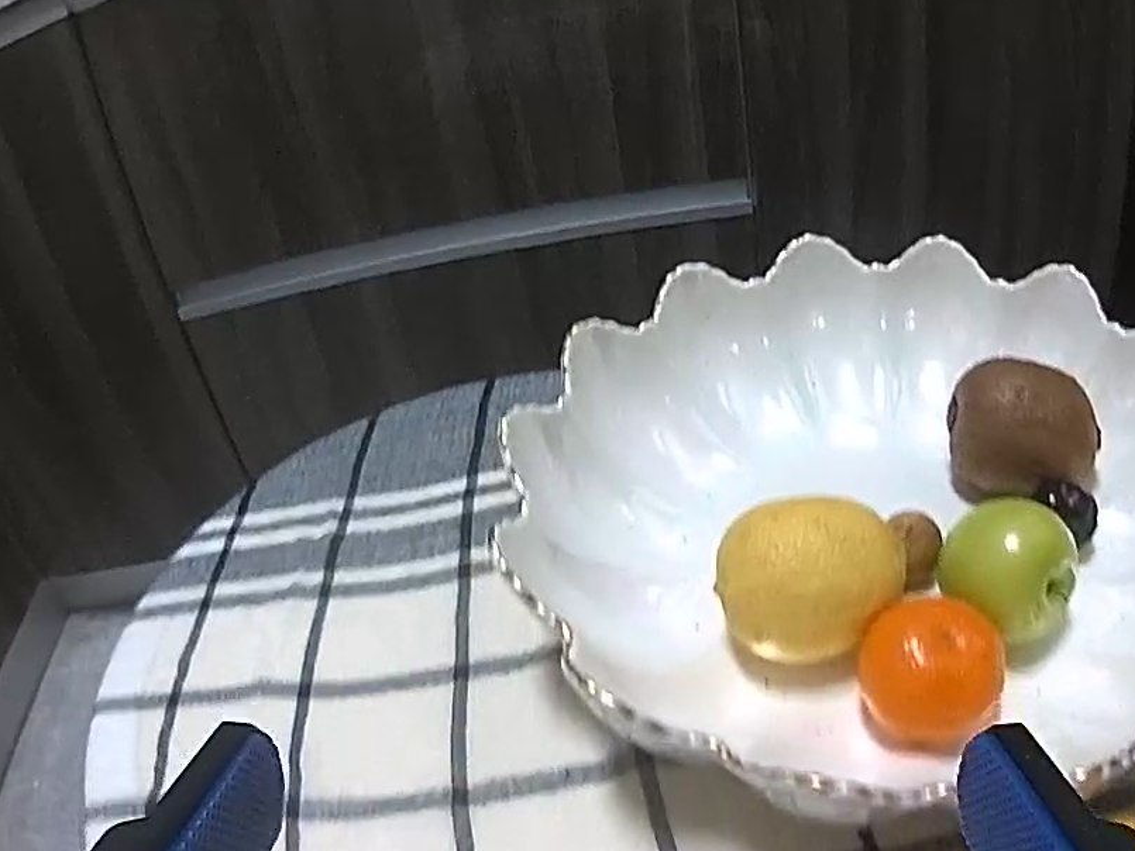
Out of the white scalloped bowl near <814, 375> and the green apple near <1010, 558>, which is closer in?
green apple
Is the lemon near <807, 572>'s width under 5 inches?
Yes
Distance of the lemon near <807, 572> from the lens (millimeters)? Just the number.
251
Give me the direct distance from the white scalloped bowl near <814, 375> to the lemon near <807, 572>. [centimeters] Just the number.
14.8
